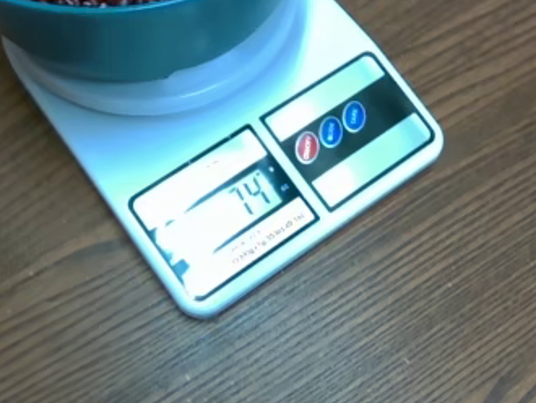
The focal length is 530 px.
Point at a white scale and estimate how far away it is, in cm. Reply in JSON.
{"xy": [239, 155], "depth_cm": 24.3}
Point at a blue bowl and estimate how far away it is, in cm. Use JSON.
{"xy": [116, 43], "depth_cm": 18.3}
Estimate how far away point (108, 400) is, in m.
0.23
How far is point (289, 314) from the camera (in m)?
0.24
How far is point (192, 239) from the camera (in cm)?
23.3
